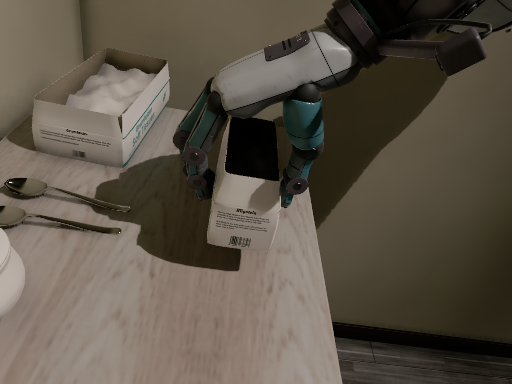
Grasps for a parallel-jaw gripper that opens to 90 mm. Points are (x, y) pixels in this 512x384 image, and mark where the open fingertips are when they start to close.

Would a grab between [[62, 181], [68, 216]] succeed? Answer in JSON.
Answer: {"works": true}

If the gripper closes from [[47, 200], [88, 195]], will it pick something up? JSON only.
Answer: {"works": false, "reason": "slips"}

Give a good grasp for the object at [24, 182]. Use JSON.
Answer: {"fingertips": [[47, 210], [68, 183]]}

